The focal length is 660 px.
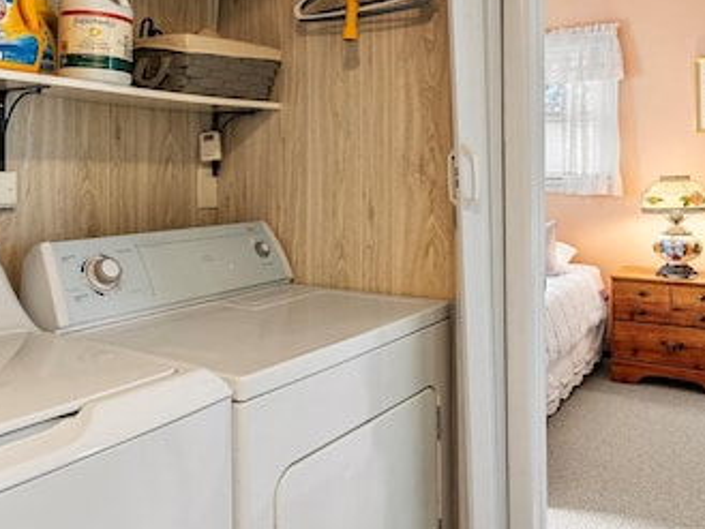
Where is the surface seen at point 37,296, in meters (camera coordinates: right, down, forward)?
(-0.66, 0.06, 1.38)

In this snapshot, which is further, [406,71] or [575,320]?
[575,320]

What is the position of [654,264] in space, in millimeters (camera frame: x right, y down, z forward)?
(2012, -10, 4447)

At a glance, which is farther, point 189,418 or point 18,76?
point 18,76

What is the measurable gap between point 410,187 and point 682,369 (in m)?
2.95

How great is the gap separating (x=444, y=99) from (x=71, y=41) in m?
0.87

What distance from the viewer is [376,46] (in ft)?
5.69

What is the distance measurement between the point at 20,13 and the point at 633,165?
4094 mm

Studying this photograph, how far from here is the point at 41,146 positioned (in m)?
1.56

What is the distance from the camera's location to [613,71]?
14.3 ft

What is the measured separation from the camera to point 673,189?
4041mm

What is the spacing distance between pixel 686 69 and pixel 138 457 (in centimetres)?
437

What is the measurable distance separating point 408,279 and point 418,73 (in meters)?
0.53

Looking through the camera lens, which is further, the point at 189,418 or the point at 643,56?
the point at 643,56

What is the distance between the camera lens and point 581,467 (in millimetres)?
2962

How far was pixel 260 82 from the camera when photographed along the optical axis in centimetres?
182

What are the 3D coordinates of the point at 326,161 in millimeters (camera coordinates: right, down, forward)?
(-72, -293, 1847)

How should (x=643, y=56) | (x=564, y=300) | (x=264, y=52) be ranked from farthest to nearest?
(x=643, y=56), (x=564, y=300), (x=264, y=52)

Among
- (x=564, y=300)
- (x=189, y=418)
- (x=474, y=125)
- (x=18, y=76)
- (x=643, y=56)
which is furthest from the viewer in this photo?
(x=643, y=56)

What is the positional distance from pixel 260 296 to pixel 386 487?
59 cm

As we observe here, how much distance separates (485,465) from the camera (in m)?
1.56

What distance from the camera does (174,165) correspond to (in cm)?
191

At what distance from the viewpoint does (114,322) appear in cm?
143
